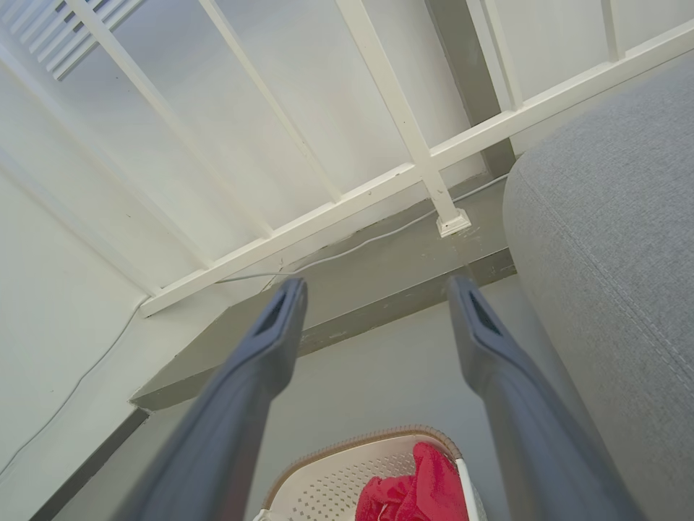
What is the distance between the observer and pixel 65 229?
0.848m

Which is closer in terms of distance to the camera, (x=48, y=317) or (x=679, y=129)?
(x=679, y=129)

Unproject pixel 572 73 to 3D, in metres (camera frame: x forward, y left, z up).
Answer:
(0.797, -0.536, 0.444)

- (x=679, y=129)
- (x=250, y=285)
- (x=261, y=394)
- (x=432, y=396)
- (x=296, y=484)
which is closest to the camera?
(x=261, y=394)

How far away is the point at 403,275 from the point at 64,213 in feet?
2.588

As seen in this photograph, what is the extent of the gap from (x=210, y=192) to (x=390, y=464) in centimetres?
86.5

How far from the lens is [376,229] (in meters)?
0.994

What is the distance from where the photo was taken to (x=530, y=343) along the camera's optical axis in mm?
573

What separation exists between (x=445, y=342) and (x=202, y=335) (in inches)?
29.24

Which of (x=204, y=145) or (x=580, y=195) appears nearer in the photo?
(x=580, y=195)

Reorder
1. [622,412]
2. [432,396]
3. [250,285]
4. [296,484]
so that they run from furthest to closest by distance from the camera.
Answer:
[250,285], [432,396], [296,484], [622,412]

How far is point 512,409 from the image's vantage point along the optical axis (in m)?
0.067

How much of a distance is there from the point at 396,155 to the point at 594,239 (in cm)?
73.0

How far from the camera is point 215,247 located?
3.536 feet

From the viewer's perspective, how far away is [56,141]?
80.8 centimetres

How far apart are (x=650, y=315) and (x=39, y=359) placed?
114.0 centimetres

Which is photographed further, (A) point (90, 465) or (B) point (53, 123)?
(A) point (90, 465)

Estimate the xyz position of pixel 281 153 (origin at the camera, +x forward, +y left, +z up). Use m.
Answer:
(0.966, 0.175, 0.288)

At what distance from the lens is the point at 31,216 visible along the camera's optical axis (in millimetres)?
805

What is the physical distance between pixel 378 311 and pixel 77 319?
0.747 m

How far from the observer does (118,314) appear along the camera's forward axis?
950 mm

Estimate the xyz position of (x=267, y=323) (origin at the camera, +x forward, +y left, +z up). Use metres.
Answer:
(0.092, 0.020, -0.016)

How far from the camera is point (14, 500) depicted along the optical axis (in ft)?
2.742
